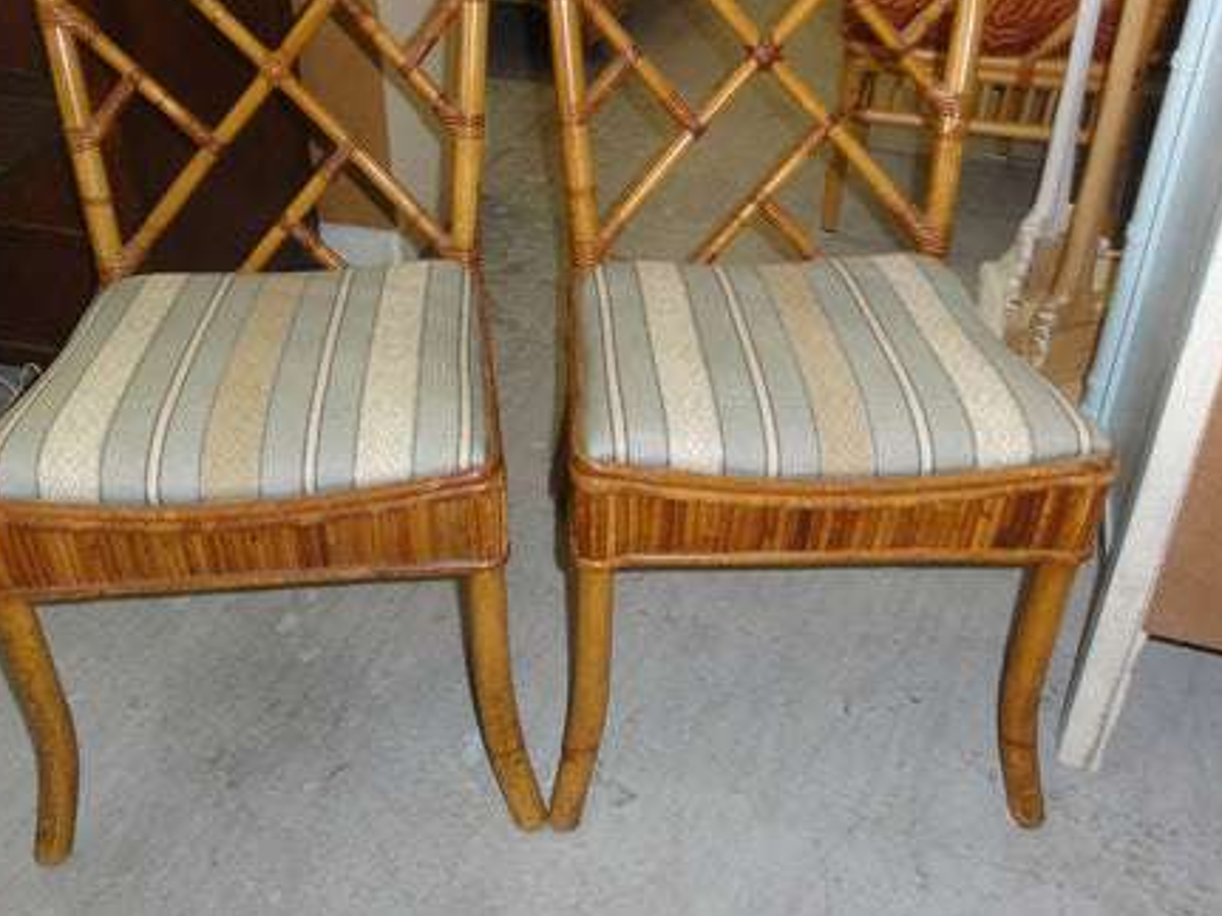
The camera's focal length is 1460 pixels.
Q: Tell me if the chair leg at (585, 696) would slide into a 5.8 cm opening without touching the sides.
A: Yes
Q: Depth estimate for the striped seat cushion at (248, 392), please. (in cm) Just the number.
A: 129.0
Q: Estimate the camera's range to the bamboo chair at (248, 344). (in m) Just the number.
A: 1.353
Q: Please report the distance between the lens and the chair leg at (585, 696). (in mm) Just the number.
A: 1359
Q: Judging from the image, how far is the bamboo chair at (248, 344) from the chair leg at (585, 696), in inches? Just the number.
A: 17.8
